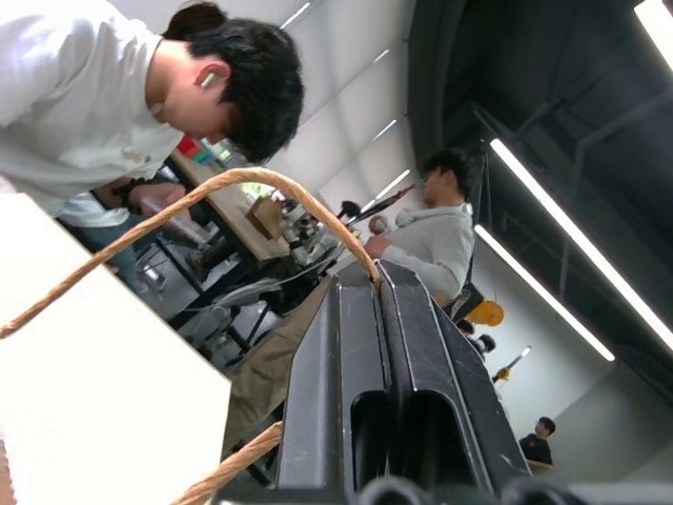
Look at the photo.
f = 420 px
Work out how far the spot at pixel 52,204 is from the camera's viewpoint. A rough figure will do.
That's 82 cm.
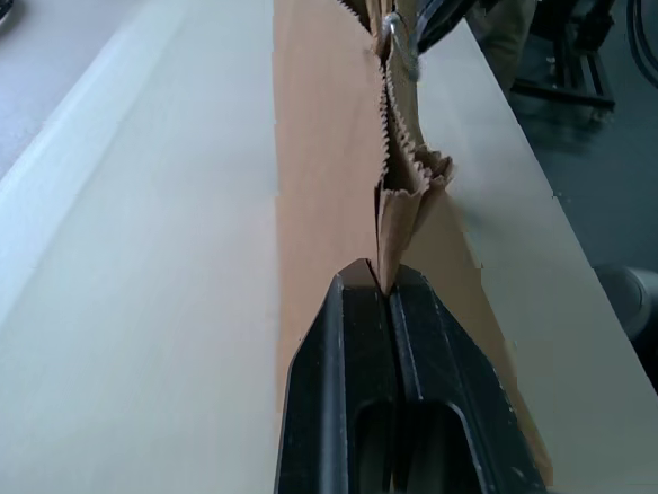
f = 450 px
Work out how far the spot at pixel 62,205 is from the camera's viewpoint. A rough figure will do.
That's 27 cm.
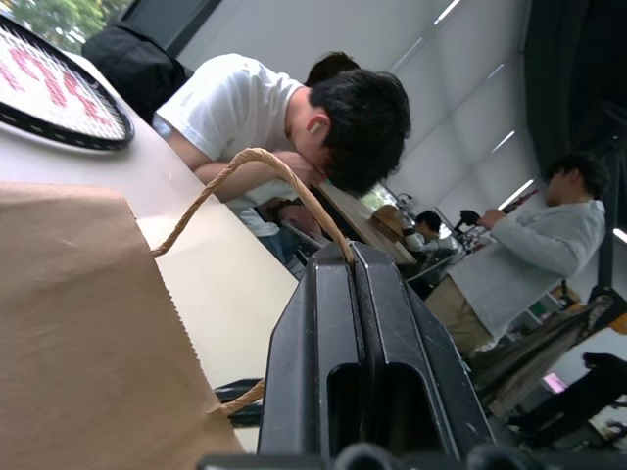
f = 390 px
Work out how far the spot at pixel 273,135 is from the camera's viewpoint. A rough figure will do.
That's 90 cm.
